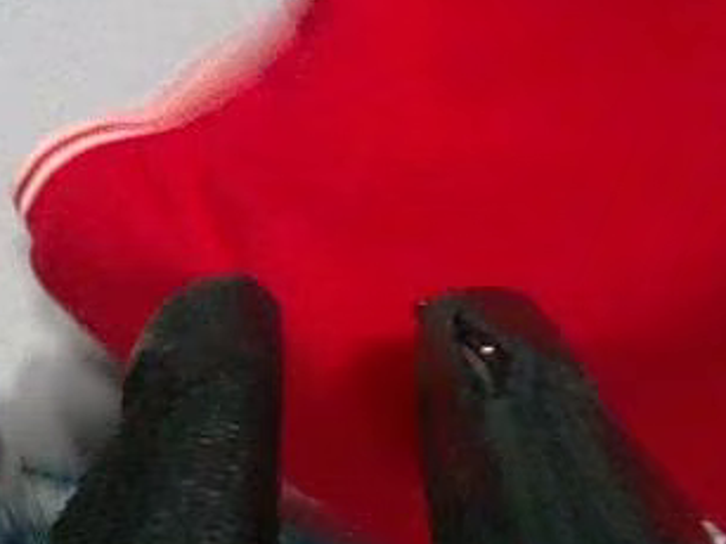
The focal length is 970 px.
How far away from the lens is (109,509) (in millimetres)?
63

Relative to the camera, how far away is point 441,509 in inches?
3.16

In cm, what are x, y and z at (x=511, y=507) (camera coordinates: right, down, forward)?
(1.0, 1.6, 6.7)

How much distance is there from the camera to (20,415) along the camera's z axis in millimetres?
194

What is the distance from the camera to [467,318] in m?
0.086

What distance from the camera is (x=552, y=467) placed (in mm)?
67

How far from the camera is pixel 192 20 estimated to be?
0.224 metres

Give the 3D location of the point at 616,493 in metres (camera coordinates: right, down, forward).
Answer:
(0.016, 0.015, 0.066)

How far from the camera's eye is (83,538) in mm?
62

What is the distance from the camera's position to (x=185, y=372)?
7.5cm

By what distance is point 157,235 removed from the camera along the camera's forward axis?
0.474 ft
